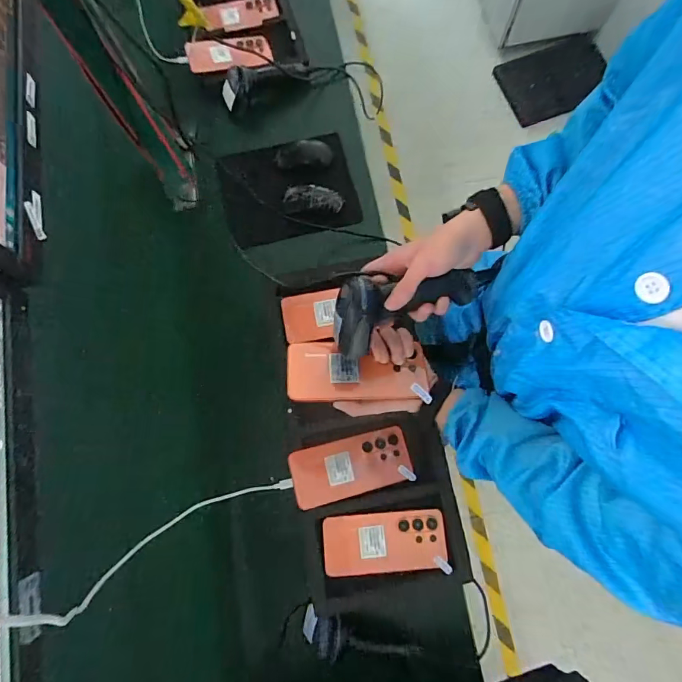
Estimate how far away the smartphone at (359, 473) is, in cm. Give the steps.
Opposite edges: (292, 483), (408, 451)
Actual size across the line of sight ≈ 17.2 cm
Size in pixels = √((408 - 292)² + (483 - 451)²) = 120 px
Focal length ≈ 420 px
Distance from the camera = focal length × actual size / size in pixels = 420 × 17.2 / 120 = 60.2 cm
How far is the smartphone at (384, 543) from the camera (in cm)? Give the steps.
Opposite edges: (322, 548), (446, 538)
Actual size across the line of sight ≈ 17.5 cm
Size in pixels = √((446 - 322)² + (548 - 538)²) = 124 px
Distance from the camera = focal length × actual size / size in pixels = 420 × 17.5 / 124 = 59.3 cm
